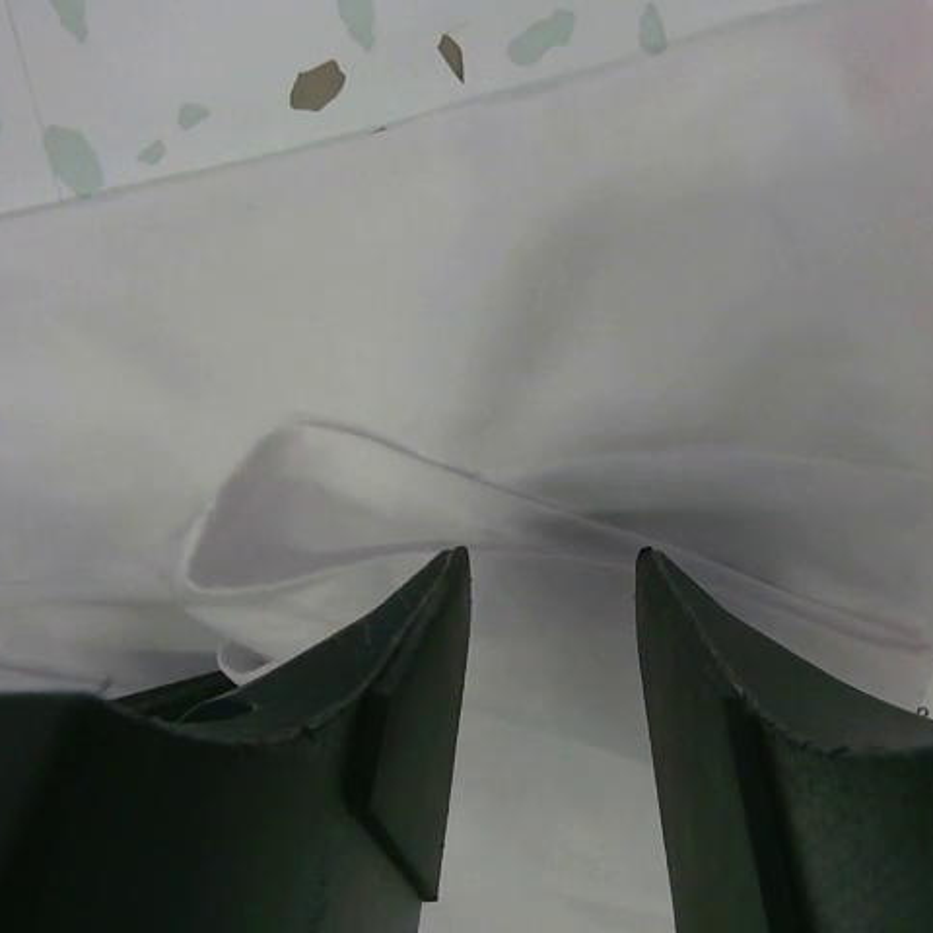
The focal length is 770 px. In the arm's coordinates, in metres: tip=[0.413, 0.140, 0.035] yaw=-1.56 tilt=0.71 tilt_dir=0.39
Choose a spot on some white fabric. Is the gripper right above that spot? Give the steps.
White fabric: pixel (786, 300)
Spot straight below the gripper: (576, 543)
Offset right in the picture ≈ 0.041 m
Offset up in the picture ≈ 0.052 m
Picture right, in the arm's axes = (cos(yaw), sin(yaw)) = (cos(-1.56), sin(-1.56)) = (0.011, -1.000)
Picture up, in the arm's axes = (-sin(yaw), cos(yaw)) = (1.000, 0.011)
Move = offset right * picture right + offset up * picture up = 0.041 * (0.011, -1.000) + 0.052 * (1.000, 0.011) = (0.052, -0.040) m
New position = tip + move = (0.413, 0.140) + (0.052, -0.040) = (0.465, 0.100) m
Distance to move = sqrt(0.052^2 + (-0.040)^2) = 0.066 m
Lined up (within 0.02 m)? 0.066 >= 0.02, so no
